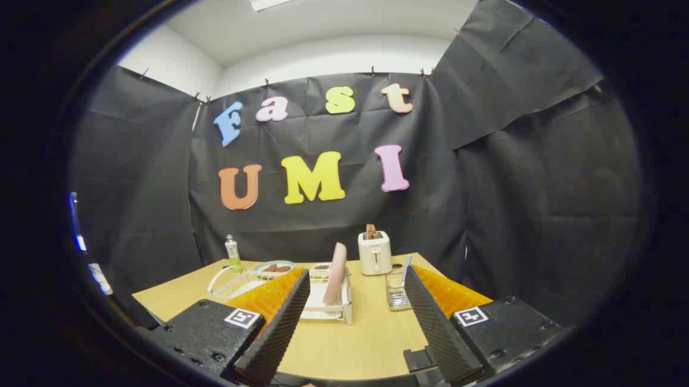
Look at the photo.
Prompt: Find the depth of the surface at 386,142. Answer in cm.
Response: Estimated at 110.4 cm.

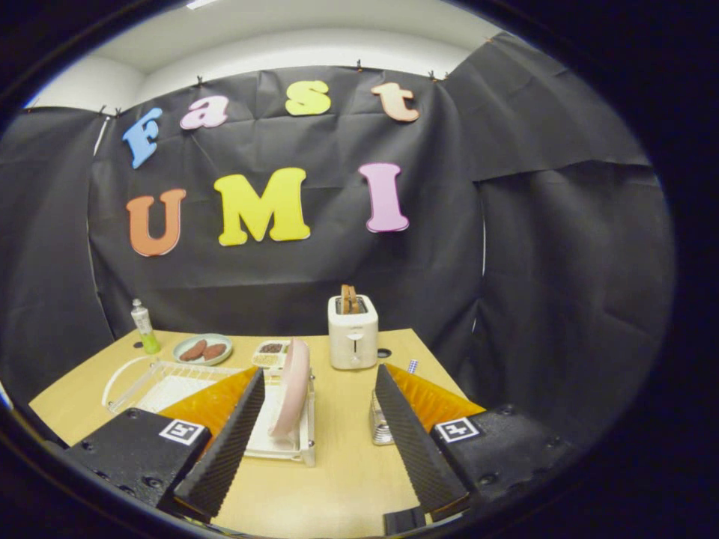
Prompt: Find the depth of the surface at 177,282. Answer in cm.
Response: Estimated at 76.1 cm.

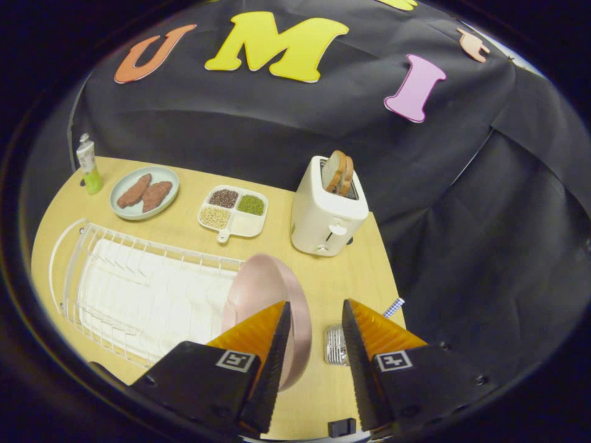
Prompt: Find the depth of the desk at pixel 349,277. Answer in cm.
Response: Estimated at 48.3 cm.

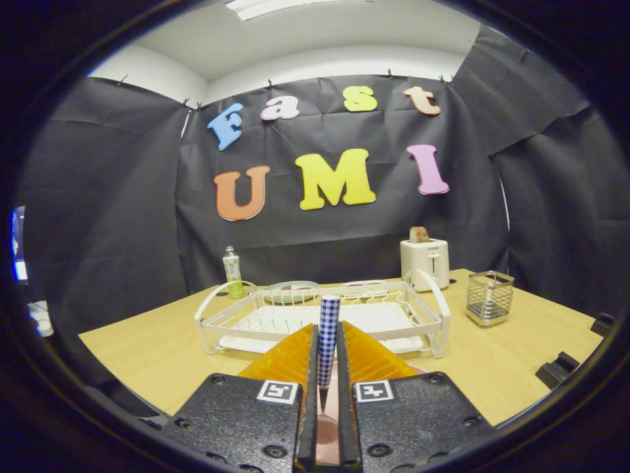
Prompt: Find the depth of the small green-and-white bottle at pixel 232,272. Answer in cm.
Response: Estimated at 69.0 cm.

